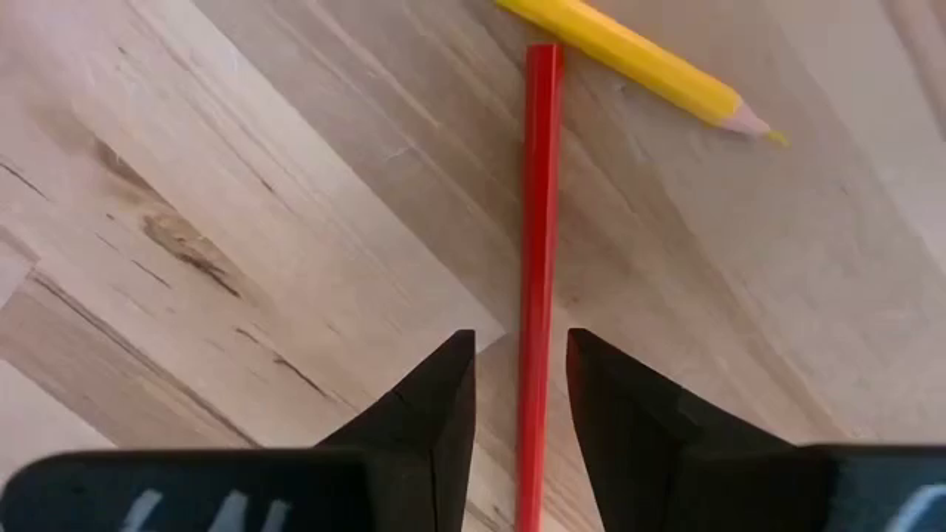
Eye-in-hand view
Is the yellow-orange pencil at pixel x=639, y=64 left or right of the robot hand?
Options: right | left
right

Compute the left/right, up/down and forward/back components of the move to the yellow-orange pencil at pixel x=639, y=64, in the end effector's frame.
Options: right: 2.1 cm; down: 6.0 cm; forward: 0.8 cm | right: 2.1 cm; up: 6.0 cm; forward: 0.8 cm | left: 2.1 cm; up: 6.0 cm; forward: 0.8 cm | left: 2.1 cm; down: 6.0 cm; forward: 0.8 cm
right: 2.1 cm; up: 6.0 cm; forward: 0.8 cm

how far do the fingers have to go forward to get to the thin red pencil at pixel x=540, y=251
1.2 cm

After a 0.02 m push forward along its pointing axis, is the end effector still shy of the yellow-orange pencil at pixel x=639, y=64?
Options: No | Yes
No

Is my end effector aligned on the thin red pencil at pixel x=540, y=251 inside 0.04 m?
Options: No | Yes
Yes

